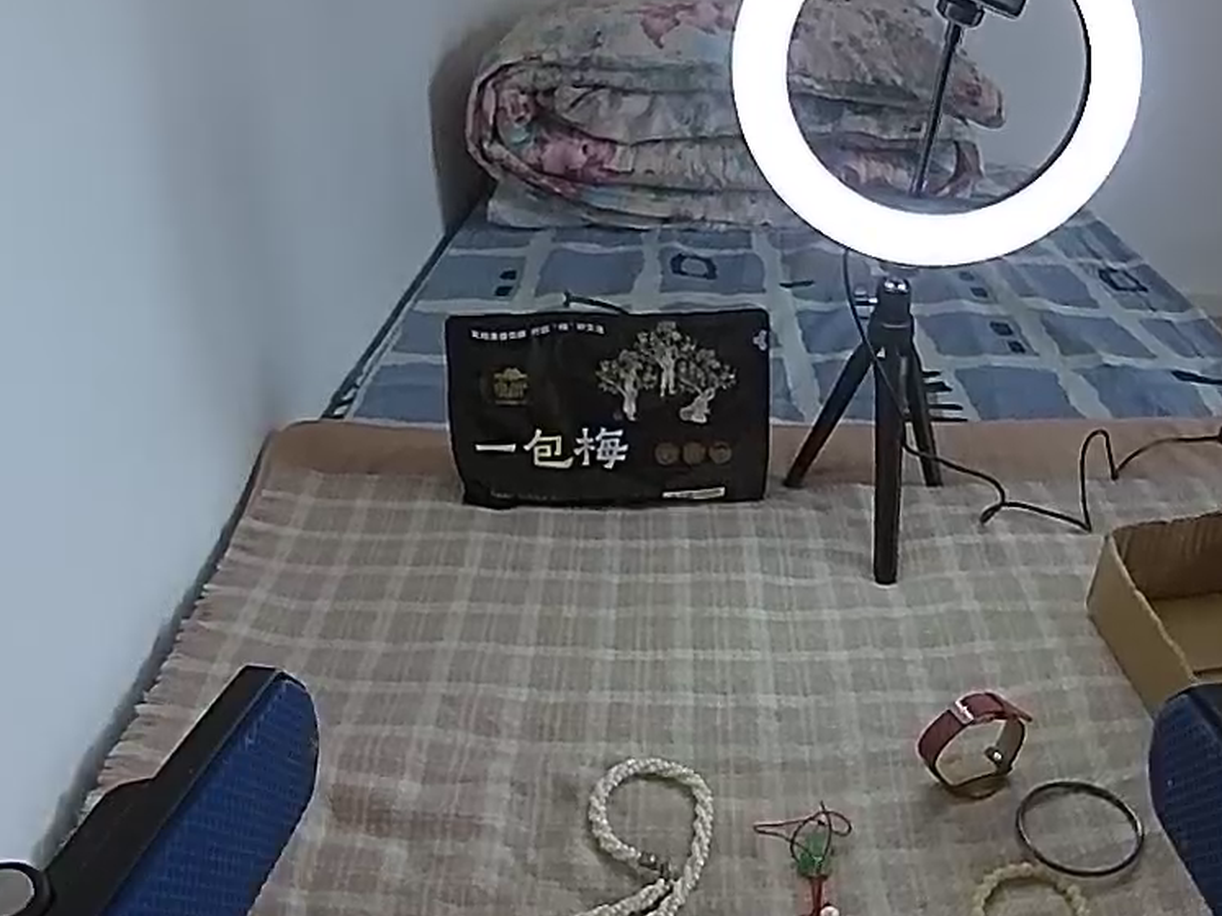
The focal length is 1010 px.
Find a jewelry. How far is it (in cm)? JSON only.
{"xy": [669, 889], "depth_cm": 45.2}
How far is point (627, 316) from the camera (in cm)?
72.0
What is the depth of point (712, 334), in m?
0.730
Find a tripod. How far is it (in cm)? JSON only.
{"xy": [887, 349], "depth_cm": 69.5}
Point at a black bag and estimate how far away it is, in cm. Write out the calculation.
Pixel: (578, 408)
Opposite edges: (449, 409), (770, 405)
Size in pixels = sqrt((770 - 449)**2 + (409 - 405)**2) = 321 px
Physical size ~ 23.7 cm
Depth = focal length * physical size / size in pixels = 1010 * 23.7 / 321 = 74.6 cm
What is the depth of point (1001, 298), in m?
1.219
